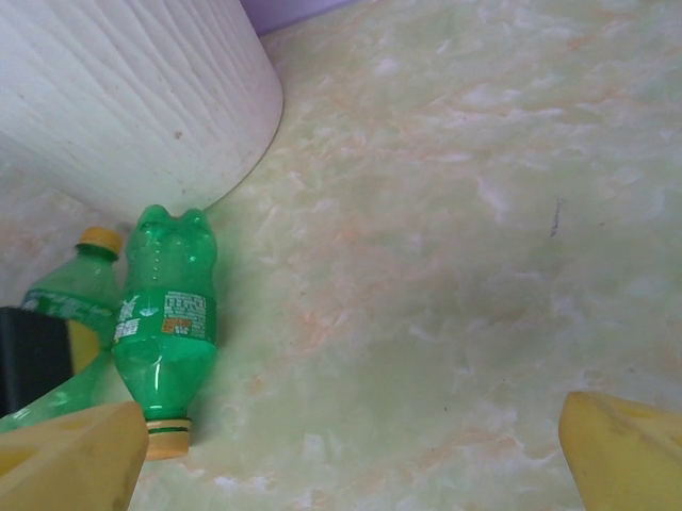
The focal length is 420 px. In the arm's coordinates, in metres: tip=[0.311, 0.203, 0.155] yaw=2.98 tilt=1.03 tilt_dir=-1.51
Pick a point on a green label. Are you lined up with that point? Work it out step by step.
Green label: pixel (152, 313)
Going straight down, the gripper lands at: (455, 467)
Offset right in the picture ≈ -0.157 m
Offset up in the picture ≈ 0.086 m
Picture right, in the arm's axes = (cos(yaw), sin(yaw)) = (cos(2.98), sin(2.98)) = (-0.987, 0.161)
Picture up, in the arm's axes = (-sin(yaw), cos(yaw)) = (-0.161, -0.987)
Move = offset right × picture right + offset up × picture up = -0.157 × (-0.987, 0.161) + 0.086 × (-0.161, -0.987) = (0.141, -0.110) m
Goal = tip + move = (0.311, 0.203) + (0.141, -0.110) = (0.452, 0.093) m
Distance to move = √(0.141² + (-0.110)²) = 0.179 m
Lined up (within 0.02 m)? 0.179 ≥ 0.02, so no
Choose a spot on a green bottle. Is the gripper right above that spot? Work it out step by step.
Green bottle: pixel (164, 340)
Going straight down, the gripper lands at: (455, 467)
Offset right in the picture ≈ -0.151 m
Offset up in the picture ≈ 0.071 m
Picture right, in the arm's axes = (cos(yaw), sin(yaw)) = (cos(2.98), sin(2.98)) = (-0.987, 0.161)
Picture up, in the arm's axes = (-sin(yaw), cos(yaw)) = (-0.161, -0.987)
Move = offset right × picture right + offset up × picture up = -0.151 × (-0.987, 0.161) + 0.071 × (-0.161, -0.987) = (0.138, -0.094) m
Goal = tip + move = (0.311, 0.203) + (0.138, -0.094) = (0.449, 0.109) m
Distance to move = √(0.138² + (-0.094)²) = 0.167 m
Lined up (within 0.02 m)? 0.167 ≥ 0.02, so no
